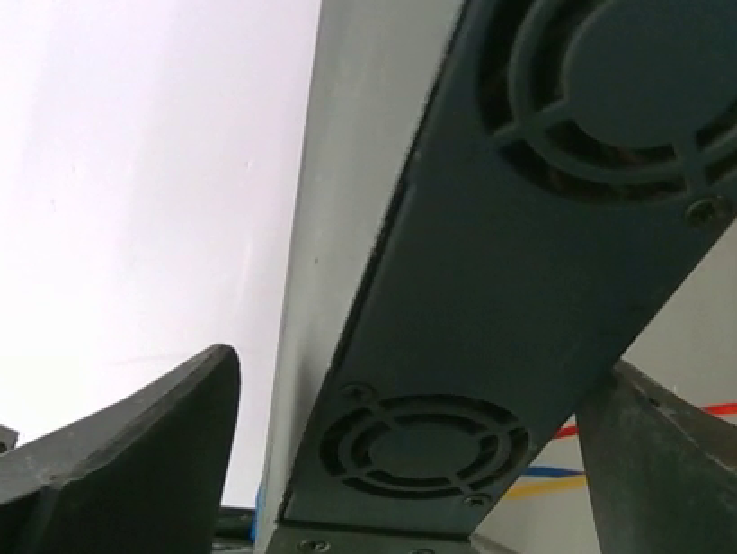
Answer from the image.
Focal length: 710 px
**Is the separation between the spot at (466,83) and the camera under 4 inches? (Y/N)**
Y

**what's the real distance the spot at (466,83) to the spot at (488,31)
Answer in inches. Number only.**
0.2

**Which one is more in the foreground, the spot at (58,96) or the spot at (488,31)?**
spot at (488,31)

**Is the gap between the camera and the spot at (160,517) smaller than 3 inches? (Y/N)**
N

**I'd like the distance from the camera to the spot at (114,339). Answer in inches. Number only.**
35.9

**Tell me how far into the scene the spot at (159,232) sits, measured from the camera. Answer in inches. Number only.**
35.9

